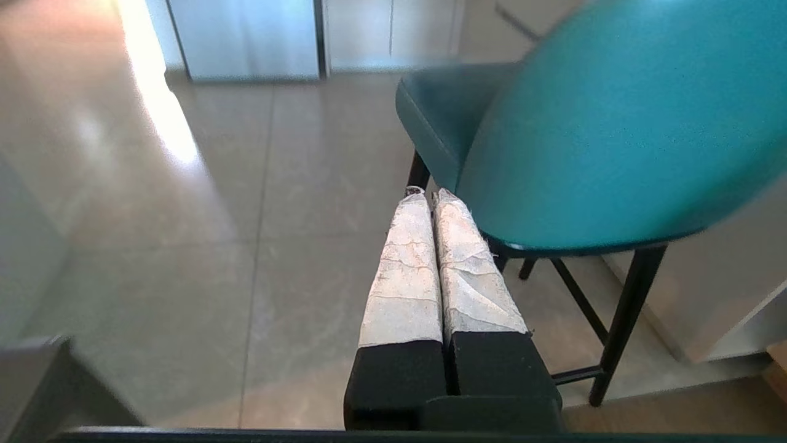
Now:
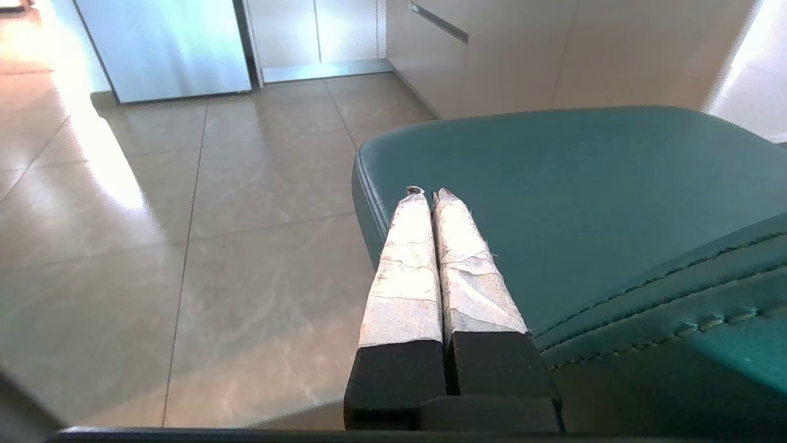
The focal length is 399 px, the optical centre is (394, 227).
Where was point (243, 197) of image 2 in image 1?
[315, 194]
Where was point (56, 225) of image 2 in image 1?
[133, 208]
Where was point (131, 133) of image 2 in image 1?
[201, 114]
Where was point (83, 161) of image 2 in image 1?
[157, 141]
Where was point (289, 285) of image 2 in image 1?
[364, 303]
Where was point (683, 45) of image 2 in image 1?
out of view
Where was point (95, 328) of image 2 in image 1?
[174, 330]
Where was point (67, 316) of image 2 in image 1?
[148, 313]
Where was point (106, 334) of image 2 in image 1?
[185, 338]
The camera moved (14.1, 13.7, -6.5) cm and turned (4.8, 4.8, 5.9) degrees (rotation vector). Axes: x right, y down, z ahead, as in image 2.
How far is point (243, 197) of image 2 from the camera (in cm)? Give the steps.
In image 1: (315, 194)
Lens distortion: small
With the camera's turn undone = (315, 194) rotated by (-4.8, -4.8, -5.9) degrees = (279, 237)
Shift in y = 237 - 197 = 40 px
Pixels from centre = 237 - 227 = 10 px
Depth = (focal length * move down - pixels from centre * move ahead) / shift = (399 * 13.7 - 10 * (-6.5)) / 40 = (5466.3 - (-65)) / 40 = 5531.3 / 40 = 138.3 cm
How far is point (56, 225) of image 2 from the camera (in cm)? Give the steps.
In image 1: (133, 208)
Lens distortion: small
With the camera's turn undone = (133, 208) rotated by (-4.8, -4.8, -5.9) degrees = (83, 272)
Shift in y = 272 - 225 = 47 px
Pixels from centre = 272 - 227 = 45 px
Depth = (focal length * move down - pixels from centre * move ahead) / shift = (399 * 13.7 - 45 * (-6.5)) / 47 = (5466.3 - (-292.5)) / 47 = 5758.8 / 47 = 122.5 cm
